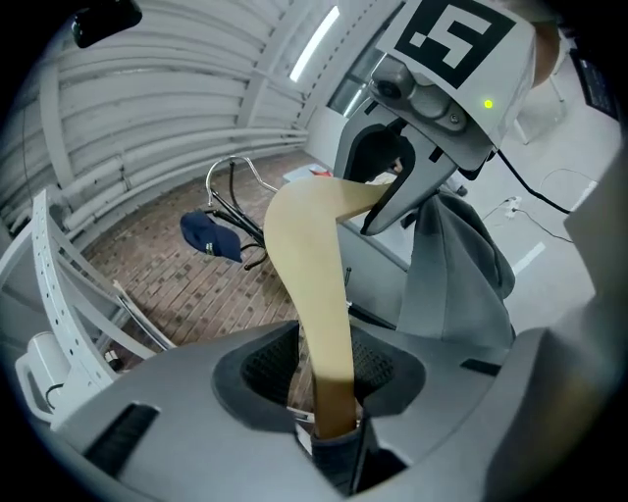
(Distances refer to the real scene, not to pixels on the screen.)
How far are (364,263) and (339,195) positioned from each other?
30.17 inches

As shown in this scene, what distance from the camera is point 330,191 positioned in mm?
100

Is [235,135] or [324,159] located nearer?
[235,135]

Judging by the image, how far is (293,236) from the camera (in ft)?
0.305

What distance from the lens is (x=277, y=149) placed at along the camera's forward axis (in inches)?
84.29

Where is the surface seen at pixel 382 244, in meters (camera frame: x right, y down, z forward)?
(0.340, -0.021, 0.719)

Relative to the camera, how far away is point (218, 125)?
47.49 inches

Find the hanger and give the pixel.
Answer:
(316, 294)

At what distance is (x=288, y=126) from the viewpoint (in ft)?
8.246

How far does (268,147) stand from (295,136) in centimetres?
89.7

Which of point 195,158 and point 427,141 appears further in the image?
point 195,158

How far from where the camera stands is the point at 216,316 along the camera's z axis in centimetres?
66.3

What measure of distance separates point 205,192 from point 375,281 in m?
1.526

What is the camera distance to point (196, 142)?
0.852 metres

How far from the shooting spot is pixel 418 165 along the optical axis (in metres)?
0.083

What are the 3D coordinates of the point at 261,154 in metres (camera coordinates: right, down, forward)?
(-0.776, -1.364, 1.859)

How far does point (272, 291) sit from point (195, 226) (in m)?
0.621

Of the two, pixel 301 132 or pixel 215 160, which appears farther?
pixel 301 132
